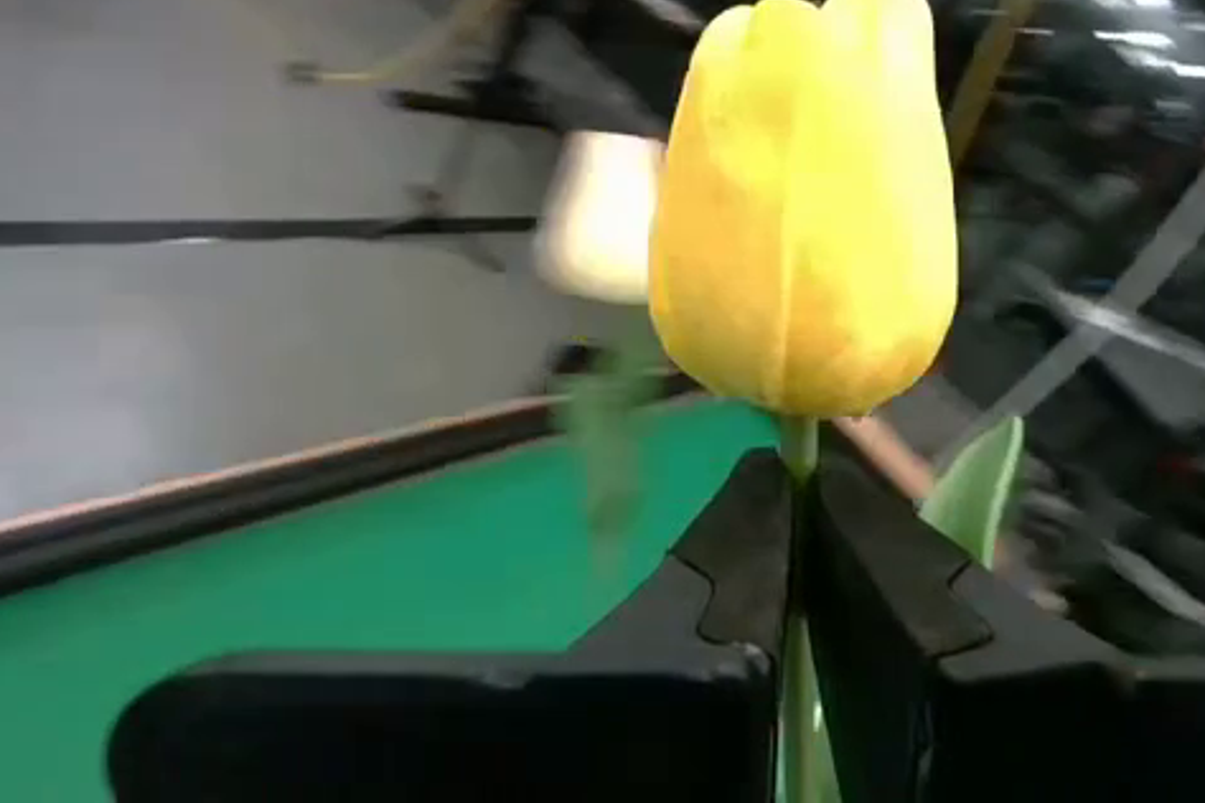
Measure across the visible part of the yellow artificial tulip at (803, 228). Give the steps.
Actual size ~ 4.5 cm
Edge pixels: (803, 1), (803, 418)
Apparent size = 418 - 1 = 417 px
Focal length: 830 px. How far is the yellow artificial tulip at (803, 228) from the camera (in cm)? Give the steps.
Distance = focal length * actual size / apparent size = 830 * 4.5 / 417 = 9.0 cm
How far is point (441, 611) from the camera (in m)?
0.448
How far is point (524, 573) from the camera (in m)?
0.495
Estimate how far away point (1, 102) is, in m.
1.816
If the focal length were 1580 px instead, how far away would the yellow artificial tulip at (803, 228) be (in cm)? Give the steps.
Distance = focal length * actual size / apparent size = 1580 * 4.5 / 417 = 17.1 cm
